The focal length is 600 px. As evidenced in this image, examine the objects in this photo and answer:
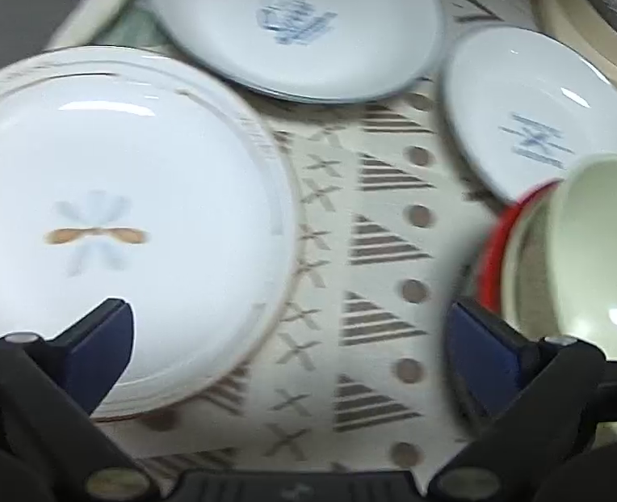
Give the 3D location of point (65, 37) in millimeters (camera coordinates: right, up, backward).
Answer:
(-144, 122, -317)

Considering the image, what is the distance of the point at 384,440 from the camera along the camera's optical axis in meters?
0.288

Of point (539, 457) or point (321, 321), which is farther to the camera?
point (321, 321)

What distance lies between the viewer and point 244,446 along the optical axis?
269 millimetres

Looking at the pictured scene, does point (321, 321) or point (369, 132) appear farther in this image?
point (369, 132)

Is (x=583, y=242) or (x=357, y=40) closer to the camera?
(x=583, y=242)

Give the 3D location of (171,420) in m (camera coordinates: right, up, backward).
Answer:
(-0.062, -0.079, -0.264)

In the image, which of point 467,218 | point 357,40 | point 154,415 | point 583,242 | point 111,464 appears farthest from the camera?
point 357,40

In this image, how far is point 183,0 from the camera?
14.06 inches

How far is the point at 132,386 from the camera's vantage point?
0.251m

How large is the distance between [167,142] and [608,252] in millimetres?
243

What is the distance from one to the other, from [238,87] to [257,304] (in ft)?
0.472

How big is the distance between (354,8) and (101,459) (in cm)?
38.9

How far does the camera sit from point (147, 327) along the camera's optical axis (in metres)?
0.275

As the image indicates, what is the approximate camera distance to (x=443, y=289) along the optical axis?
0.330 m

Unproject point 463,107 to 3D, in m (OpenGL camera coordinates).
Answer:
(0.101, 0.090, -0.372)

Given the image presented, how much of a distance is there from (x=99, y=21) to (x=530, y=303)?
0.930 feet

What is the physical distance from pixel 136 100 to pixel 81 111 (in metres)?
0.031

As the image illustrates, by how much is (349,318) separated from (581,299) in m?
0.129

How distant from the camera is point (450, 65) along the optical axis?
0.361 metres

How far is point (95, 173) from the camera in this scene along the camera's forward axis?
30.0 centimetres

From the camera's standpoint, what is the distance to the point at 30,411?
0.252 ft

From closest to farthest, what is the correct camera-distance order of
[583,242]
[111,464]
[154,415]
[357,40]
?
[111,464], [154,415], [583,242], [357,40]
